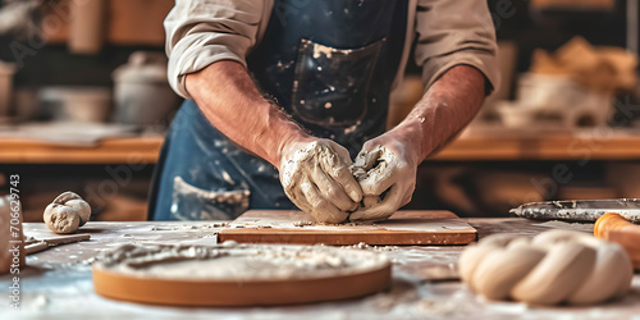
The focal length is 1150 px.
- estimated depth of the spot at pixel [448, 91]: 1.88 m.
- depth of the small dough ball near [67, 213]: 1.56 m.
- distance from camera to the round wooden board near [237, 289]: 1.17 m.
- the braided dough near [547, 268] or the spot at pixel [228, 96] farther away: The spot at pixel [228, 96].
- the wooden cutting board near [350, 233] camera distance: 1.50 m.
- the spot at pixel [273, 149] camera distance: 1.69 m.
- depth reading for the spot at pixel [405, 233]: 1.51 m.
